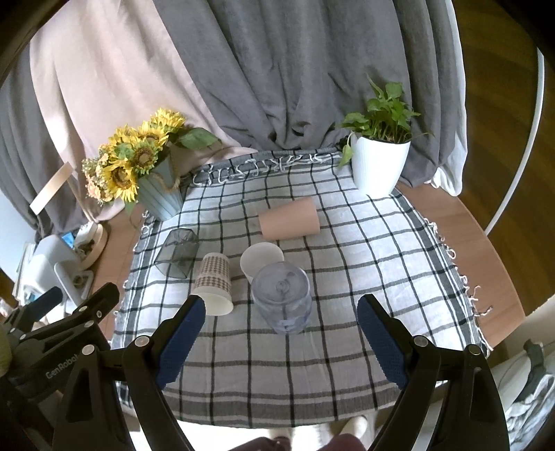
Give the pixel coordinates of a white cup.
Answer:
[262,260]

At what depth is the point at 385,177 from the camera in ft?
1.438

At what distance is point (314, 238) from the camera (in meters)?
0.430

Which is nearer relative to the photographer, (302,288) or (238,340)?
(302,288)

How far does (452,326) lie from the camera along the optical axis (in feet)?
0.849

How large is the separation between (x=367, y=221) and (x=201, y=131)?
1.530 feet

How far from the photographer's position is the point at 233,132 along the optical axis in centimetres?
59.3

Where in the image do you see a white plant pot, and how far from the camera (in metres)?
(378, 167), 0.416 metres

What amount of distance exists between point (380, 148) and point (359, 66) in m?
0.231

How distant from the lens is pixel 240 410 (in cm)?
23.6

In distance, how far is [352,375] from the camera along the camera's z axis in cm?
25.4

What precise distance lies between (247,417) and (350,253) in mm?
342

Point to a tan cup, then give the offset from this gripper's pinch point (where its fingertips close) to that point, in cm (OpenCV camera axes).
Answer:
[290,219], offset (1.8, -7.1, 26.8)

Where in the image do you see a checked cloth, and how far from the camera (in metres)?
(347,278), 0.363 metres

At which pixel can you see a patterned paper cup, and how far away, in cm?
[213,283], 31.9 cm

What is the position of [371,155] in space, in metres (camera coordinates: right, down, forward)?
(0.194, -0.176, 0.400)

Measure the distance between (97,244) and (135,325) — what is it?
341 mm

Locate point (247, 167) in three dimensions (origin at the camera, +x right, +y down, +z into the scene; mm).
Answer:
(-96, -206, 595)

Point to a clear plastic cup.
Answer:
[283,297]

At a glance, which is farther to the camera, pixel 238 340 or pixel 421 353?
pixel 238 340

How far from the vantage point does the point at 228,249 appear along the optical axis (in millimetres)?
440

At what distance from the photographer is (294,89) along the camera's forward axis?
1.432ft

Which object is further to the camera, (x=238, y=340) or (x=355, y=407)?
(x=238, y=340)
